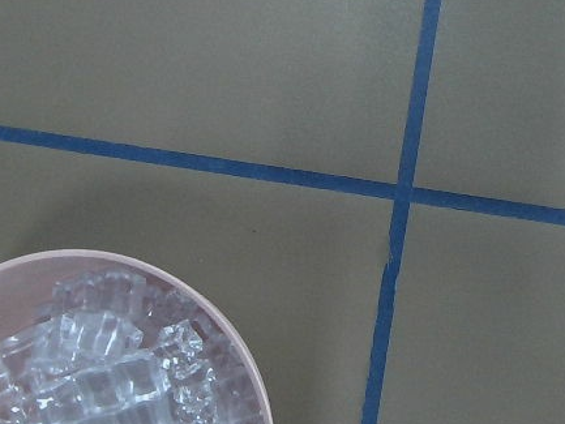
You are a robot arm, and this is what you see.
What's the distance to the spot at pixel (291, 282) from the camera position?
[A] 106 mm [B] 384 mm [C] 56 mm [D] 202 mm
B
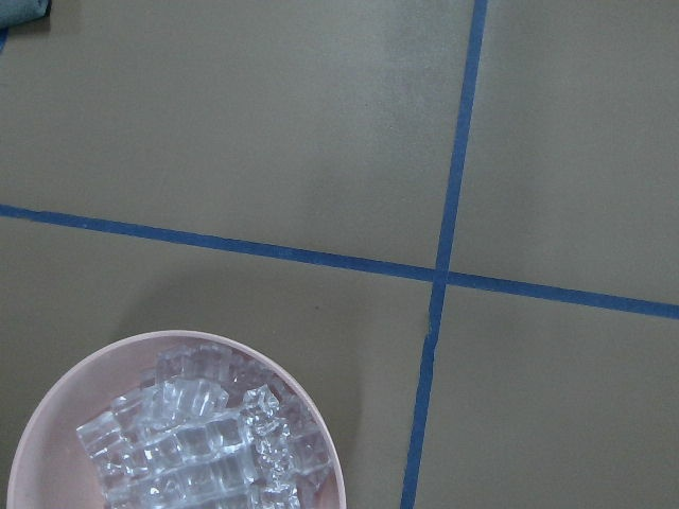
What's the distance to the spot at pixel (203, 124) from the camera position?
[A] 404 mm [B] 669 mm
A
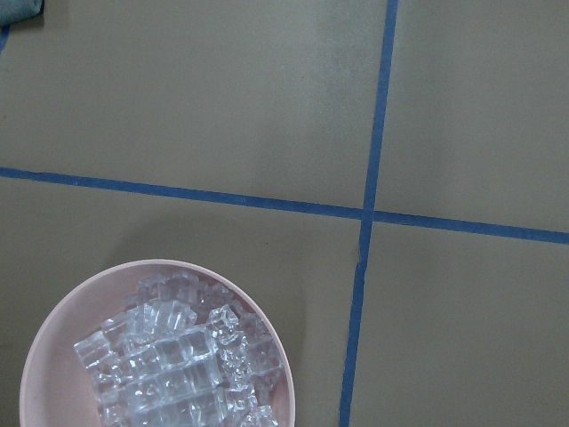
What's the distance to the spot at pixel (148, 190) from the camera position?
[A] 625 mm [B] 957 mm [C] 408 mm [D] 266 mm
C
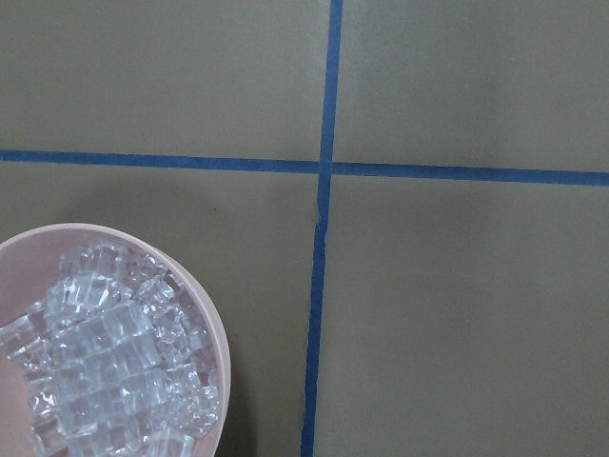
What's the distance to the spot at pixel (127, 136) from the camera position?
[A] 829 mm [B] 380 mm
B
